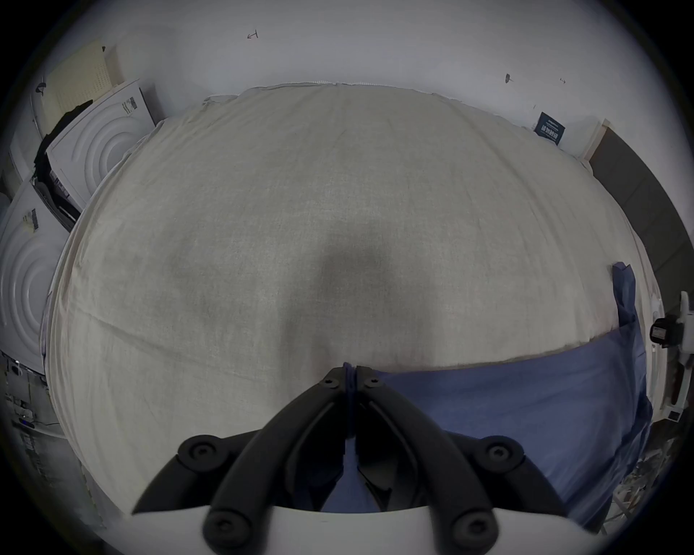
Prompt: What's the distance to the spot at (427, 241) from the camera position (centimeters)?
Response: Around 15.8 cm

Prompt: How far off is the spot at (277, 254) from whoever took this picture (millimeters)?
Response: Around 151 mm

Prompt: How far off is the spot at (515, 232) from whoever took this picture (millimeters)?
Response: Around 169 mm

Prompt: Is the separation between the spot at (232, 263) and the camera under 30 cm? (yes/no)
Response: Yes

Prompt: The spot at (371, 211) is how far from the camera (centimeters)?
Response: Around 17.1 cm

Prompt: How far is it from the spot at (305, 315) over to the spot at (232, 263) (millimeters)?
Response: Around 75 mm

